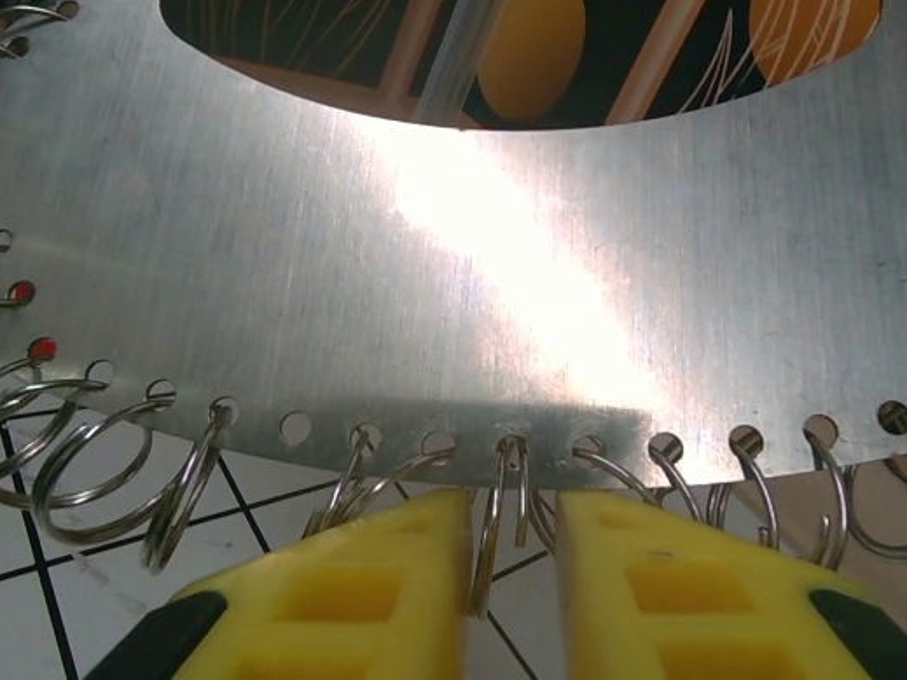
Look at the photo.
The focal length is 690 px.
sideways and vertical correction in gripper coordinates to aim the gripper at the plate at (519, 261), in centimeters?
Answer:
Right 0.1 centimeters / up 2.9 centimeters.
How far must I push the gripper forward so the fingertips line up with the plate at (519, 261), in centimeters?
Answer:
Roughly 2.2 centimeters.
